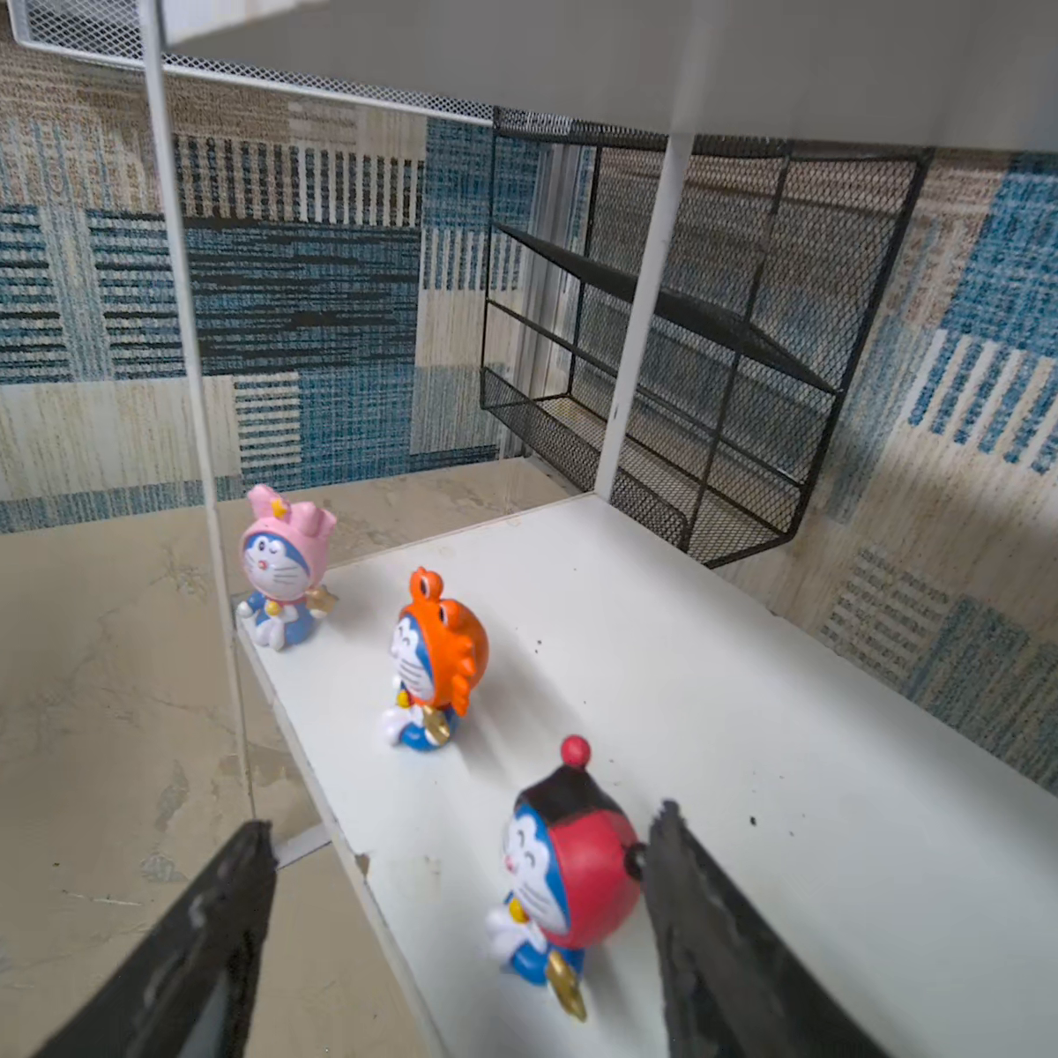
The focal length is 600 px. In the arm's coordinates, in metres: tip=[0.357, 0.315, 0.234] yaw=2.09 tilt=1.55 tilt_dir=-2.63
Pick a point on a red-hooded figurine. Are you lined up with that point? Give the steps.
Red-hooded figurine: at (573, 880)
Spot straight below the gripper: (424, 1050)
Offset right in the image ≈ 0.025 m
Offset up in the image ≈ 0.009 m
Image right, in the arm's axes = (cos(yaw), sin(yaw)) = (cos(2.09), sin(2.09)) = (-0.496, 0.868)
Image up, in the arm's axes = (-sin(yaw), cos(yaw)) = (-0.868, -0.496)
Move = offset right × image right + offset up × image up = 0.025 × (-0.496, 0.868) + 0.009 × (-0.868, -0.496) = (-0.020, 0.017) m
Target = tip + move = (0.357, 0.315) + (-0.020, 0.017) = (0.337, 0.332) m
Length of the move = √((-0.020)² + 0.017²) = 0.026 m
Lined up (within 0.02 m)? 0.026 ≥ 0.02, so no
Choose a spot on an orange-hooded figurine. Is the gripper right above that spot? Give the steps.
Orange-hooded figurine: at (441, 651)
Spot straight below the gripper: (424, 1050)
Offset right in the image ≈ -0.001 m
Offset up in the image ≈ 0.066 m
Image right, in the arm's axes = (cos(yaw), sin(yaw)) = (cos(2.09), sin(2.09)) = (-0.496, 0.868)
Image up, in the arm's axes = (-sin(yaw), cos(yaw)) = (-0.868, -0.496)
Move = offset right × image right + offset up × image up = -0.001 × (-0.496, 0.868) + 0.066 × (-0.868, -0.496) = (-0.057, -0.034) m
Target = tip + move = (0.357, 0.315) + (-0.057, -0.034) = (0.300, 0.281) m
Length of the move = √((-0.057)² + (-0.034)²) = 0.066 m
Lined up (within 0.02 m)? 0.066 ≥ 0.02, so no
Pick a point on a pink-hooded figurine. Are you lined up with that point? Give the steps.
Pink-hooded figurine: at (279, 558)
Spot straight below the gripper: (424, 1050)
Offset right in the image ≈ -0.054 m
Offset up in the image ≈ 0.107 m
Image right, in the arm's axes = (cos(yaw), sin(yaw)) = (cos(2.09), sin(2.09)) = (-0.496, 0.868)
Image up, in the arm's axes = (-sin(yaw), cos(yaw)) = (-0.868, -0.496)
Move = offset right × image right + offset up × image up = -0.054 × (-0.496, 0.868) + 0.107 × (-0.868, -0.496) = (-0.066, -0.100) m
Target = tip + move = (0.357, 0.315) + (-0.066, -0.100) = (0.291, 0.215) m
Length of the move = √((-0.066)² + (-0.100)²) = 0.120 m
Lined up (within 0.02 m)? 0.120 ≥ 0.02, so no
